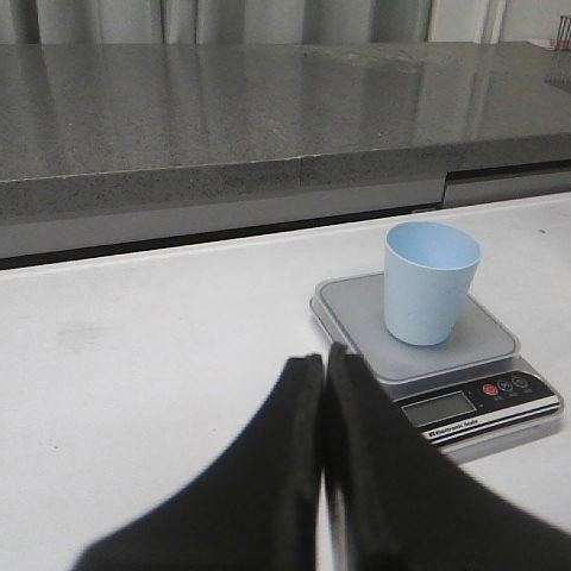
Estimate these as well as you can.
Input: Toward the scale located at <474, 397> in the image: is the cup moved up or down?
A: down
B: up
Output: A
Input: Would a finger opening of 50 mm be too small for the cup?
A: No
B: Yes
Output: B
